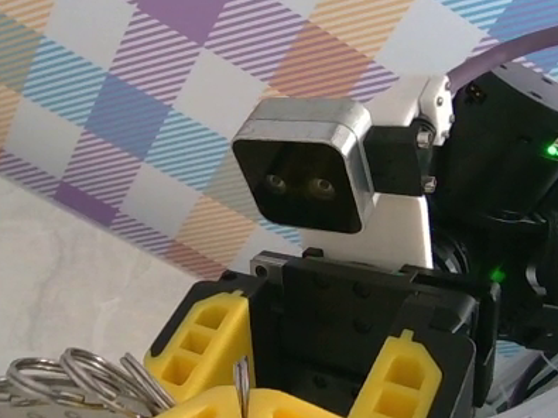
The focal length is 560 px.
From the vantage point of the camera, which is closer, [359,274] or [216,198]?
[359,274]

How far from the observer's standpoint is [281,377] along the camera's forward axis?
231mm

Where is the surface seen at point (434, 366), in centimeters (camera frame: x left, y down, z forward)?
(-4.5, 4.6, 16.4)

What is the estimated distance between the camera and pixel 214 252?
790 mm

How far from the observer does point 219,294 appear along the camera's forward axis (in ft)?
0.682

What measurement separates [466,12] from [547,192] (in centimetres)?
42.4

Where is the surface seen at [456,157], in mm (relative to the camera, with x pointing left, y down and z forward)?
(-76, -22, 244)

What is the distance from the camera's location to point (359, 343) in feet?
0.687

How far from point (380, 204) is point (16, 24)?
604mm

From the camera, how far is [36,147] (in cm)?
72.5

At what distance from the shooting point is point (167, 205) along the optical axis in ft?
2.486

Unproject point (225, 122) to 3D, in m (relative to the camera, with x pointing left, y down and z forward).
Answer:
(0.068, -0.109, 0.694)

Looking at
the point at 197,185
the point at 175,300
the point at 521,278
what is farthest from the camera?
the point at 197,185

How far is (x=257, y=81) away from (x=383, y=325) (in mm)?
507

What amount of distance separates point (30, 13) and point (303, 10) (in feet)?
1.056

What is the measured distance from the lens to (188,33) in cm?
64.0

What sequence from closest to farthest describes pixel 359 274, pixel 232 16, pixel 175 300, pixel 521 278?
pixel 359 274 → pixel 521 278 → pixel 232 16 → pixel 175 300

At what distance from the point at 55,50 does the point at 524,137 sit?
0.591 meters

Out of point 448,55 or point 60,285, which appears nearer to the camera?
point 60,285

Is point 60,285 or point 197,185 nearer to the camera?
point 60,285

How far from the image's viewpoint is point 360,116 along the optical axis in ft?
0.583

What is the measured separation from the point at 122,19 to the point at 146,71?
2.58 inches

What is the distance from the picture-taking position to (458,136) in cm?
24.2
